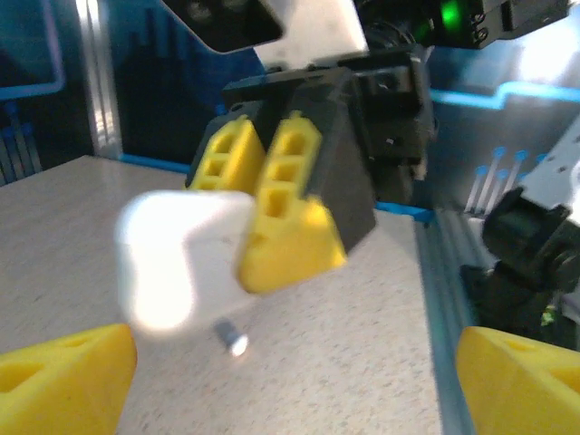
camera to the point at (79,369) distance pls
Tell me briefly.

71 millimeters, roughly.

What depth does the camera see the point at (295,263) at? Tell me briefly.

Around 123 millimeters.

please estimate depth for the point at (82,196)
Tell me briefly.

It's 600 millimeters away.

